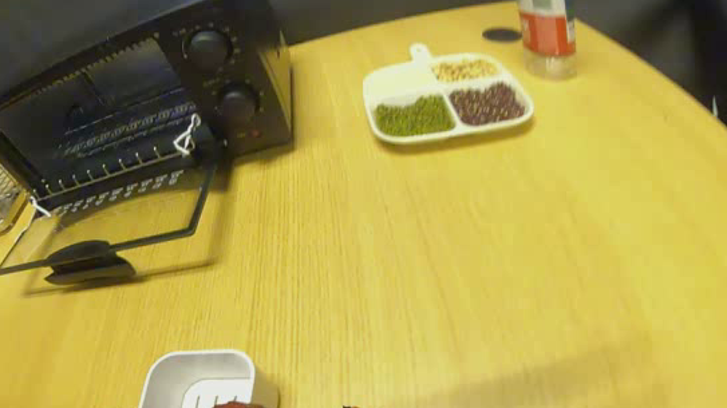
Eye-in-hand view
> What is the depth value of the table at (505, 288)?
~24.7 centimetres
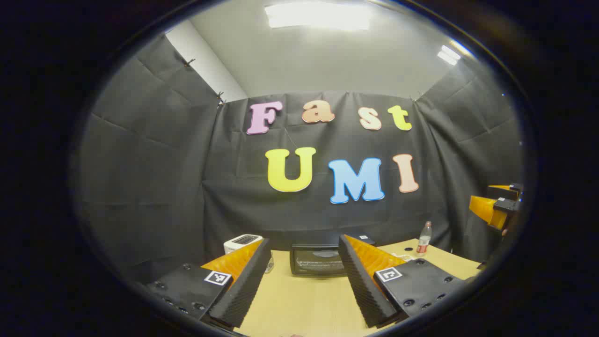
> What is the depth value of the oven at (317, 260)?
~57.4 centimetres
